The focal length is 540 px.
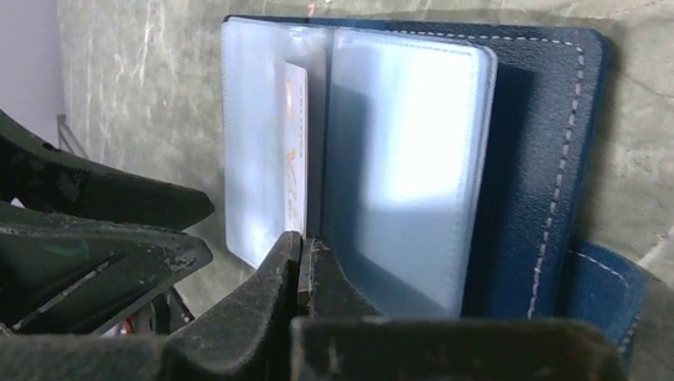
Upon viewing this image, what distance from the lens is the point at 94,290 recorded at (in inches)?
8.42

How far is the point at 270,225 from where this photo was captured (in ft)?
0.661

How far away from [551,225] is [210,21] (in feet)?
0.626

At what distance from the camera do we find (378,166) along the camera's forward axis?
0.476 ft

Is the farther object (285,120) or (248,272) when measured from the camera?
(248,272)

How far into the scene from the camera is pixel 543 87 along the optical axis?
0.109 meters

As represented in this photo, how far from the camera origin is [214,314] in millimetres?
89

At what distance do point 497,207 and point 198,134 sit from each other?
7.54 inches

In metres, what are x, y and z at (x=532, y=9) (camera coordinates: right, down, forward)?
(0.041, -0.038, 0.112)

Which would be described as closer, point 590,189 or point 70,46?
point 590,189

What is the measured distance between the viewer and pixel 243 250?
0.724ft

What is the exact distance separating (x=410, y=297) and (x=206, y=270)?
178mm

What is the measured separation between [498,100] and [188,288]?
25.1 cm

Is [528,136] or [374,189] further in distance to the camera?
[374,189]

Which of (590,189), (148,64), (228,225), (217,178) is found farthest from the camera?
(148,64)

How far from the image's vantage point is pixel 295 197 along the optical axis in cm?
17.6

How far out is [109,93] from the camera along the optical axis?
1.388 feet

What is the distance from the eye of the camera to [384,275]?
0.149 metres

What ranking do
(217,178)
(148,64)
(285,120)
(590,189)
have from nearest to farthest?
(590,189) < (285,120) < (217,178) < (148,64)

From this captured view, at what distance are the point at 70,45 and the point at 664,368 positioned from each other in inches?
22.74

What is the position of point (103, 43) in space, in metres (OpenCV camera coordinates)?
(-0.187, -0.117, 0.423)

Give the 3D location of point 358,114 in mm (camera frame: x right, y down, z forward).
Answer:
(6, -21, 151)

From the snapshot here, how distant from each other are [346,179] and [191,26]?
0.154m
